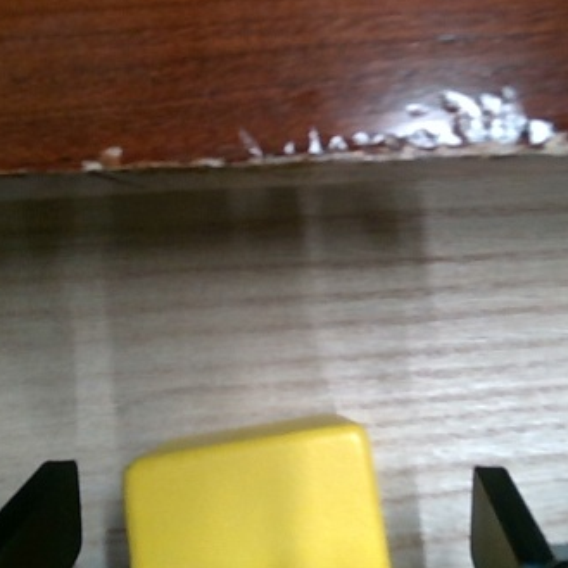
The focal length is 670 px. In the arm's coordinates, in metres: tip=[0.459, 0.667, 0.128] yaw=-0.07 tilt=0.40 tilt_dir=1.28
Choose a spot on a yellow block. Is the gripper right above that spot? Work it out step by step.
Yellow block: at (256, 525)
Where the gripper would land: (283, 482)
Error right in the picture ≈ -0.006 m
Error up in the picture ≈ -0.005 m
Picture right, in the arm's axes = (cos(yaw), sin(yaw)) = (cos(-0.07), sin(-0.07)) = (0.998, -0.070)
Picture up, in the arm's axes = (-sin(yaw), cos(yaw)) = (0.070, 0.998)
Move = error right * picture right + error up * picture up = -0.006 * (0.998, -0.070) + (-0.005) * (0.070, 0.998) = (-0.006, -0.005) m
Target = tip + move = (0.459, 0.667) + (-0.006, -0.005) = (0.453, 0.662) m
Length of the move = sqrt((-0.006)^2 + (-0.005)^2) = 0.008 m
Lined up (within 0.02 m)? 0.008 < 0.02, so yes
